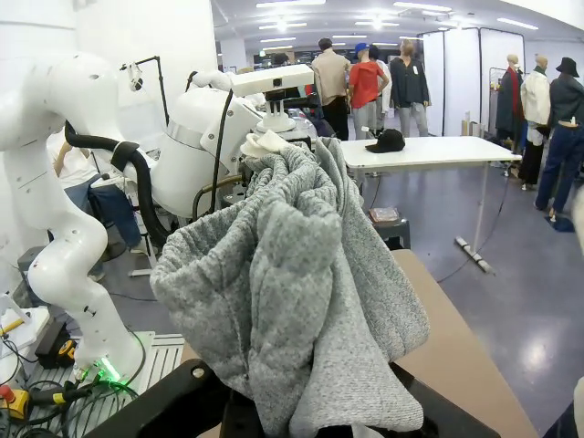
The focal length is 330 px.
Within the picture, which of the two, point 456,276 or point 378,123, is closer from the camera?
point 456,276

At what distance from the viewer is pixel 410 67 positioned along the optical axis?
12.524ft

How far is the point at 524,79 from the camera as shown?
2997 millimetres

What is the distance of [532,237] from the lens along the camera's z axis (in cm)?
236.0

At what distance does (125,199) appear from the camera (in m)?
2.354

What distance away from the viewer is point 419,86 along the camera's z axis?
3.899 meters

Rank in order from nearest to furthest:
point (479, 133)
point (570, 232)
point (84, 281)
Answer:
point (84, 281)
point (570, 232)
point (479, 133)

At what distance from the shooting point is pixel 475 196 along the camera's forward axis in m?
3.240

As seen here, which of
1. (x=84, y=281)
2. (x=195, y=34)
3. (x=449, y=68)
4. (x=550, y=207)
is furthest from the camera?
(x=449, y=68)

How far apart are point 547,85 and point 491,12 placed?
247.6 cm

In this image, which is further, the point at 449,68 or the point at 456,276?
the point at 449,68

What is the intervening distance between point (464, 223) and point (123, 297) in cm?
295.2

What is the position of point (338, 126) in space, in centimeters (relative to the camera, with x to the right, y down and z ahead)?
(59.7, -130.0, 403.0)

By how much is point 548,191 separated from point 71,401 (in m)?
3.740

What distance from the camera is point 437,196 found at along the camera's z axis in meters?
3.343

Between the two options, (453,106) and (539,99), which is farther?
(453,106)

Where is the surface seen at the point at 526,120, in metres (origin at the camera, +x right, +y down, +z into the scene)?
(2.809, -1.297, 3.112)

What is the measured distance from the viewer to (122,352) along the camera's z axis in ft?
2.314

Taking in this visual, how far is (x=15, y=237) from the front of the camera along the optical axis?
6.883ft

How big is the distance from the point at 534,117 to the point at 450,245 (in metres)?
1.973

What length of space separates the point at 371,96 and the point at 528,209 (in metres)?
2.180

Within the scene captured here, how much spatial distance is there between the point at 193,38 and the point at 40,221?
11.983 ft

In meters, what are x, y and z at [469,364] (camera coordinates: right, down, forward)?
(0.327, 0.249, 0.513)
